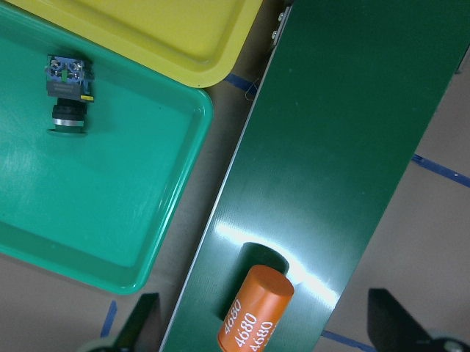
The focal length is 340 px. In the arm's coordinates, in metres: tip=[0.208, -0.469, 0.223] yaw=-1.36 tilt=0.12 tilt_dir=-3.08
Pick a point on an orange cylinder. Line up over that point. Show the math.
Orange cylinder: at (263, 297)
Going straight down, the gripper lands at: (252, 203)
Offset right in the picture ≈ 0.007 m
Offset up in the picture ≈ -0.075 m
Picture right, in the arm's axes = (cos(yaw), sin(yaw)) = (cos(-1.36), sin(-1.36)) = (0.209, -0.978)
Picture up, in the arm's axes = (-sin(yaw), cos(yaw)) = (0.978, 0.209)
Move = offset right × picture right + offset up × picture up = 0.007 × (0.209, -0.978) + (-0.075) × (0.978, 0.209) = (-0.072, -0.023) m
New position = tip + move = (0.208, -0.469) + (-0.072, -0.023) = (0.136, -0.492) m
Distance to move = √((-0.072)² + (-0.023)²) = 0.076 m
Lined up before moving (within 0.02 m)? 0.076 ≥ 0.02, so no
